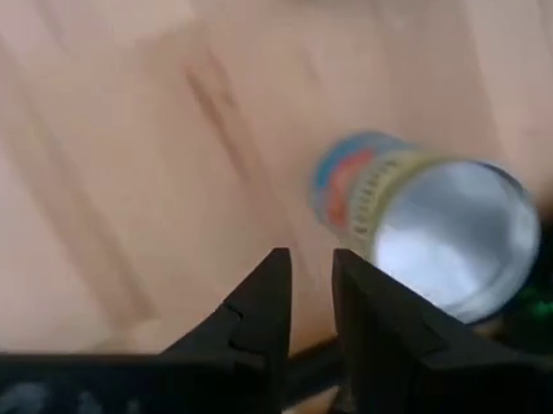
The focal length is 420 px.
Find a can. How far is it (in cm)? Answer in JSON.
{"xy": [430, 212], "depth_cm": 15.9}
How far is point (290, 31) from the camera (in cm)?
22.6
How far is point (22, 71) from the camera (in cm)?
21.5
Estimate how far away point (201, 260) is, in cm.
25.1
